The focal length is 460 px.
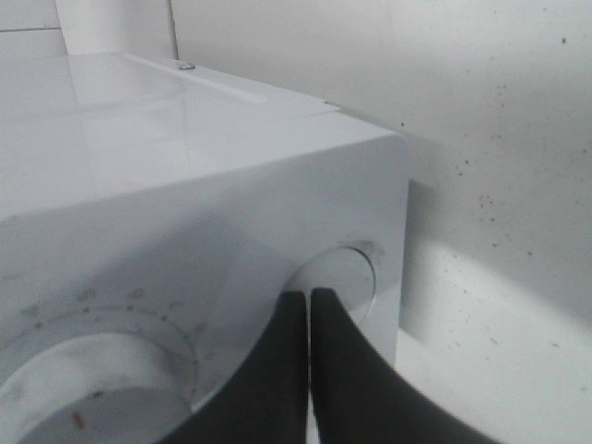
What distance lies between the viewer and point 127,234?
0.092 m

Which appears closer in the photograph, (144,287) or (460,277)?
(144,287)

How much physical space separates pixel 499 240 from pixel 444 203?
0.020m

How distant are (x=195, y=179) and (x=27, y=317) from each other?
40 mm

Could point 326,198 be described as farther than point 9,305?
Yes

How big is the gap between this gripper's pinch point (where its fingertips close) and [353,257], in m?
0.024

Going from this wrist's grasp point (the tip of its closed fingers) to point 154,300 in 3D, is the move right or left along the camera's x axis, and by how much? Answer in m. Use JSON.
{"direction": "left", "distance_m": 0.031}

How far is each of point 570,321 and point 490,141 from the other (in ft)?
0.162

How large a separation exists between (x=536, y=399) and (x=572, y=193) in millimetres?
58

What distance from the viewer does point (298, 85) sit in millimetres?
204

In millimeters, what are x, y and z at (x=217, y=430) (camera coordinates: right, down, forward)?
(-10, 29, 61)

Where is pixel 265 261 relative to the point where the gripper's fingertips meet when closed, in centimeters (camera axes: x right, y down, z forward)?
(-0.8, -1.8, -0.9)

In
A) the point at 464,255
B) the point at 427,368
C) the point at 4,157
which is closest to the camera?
the point at 4,157

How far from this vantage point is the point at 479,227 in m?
0.133

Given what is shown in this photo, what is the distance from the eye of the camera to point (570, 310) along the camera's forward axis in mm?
114

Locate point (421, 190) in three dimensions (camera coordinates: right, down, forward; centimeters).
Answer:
(4.1, -0.5, 15.0)

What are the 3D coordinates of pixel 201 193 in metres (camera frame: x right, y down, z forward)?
(-0.020, -0.002, 0.098)

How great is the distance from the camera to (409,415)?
68 millimetres

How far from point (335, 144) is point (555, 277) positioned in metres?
0.064

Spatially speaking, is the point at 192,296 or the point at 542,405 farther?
the point at 542,405

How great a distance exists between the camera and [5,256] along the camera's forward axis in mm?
82

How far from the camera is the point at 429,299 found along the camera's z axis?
15.6 cm

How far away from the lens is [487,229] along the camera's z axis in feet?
0.430

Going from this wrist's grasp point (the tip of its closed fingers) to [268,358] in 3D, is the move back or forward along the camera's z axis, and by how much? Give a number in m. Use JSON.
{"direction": "back", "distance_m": 0.036}

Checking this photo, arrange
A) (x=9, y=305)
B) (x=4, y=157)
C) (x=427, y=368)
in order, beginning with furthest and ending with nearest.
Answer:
(x=427, y=368)
(x=4, y=157)
(x=9, y=305)

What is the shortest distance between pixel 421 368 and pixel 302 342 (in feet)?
0.299

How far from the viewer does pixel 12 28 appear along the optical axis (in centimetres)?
72.4
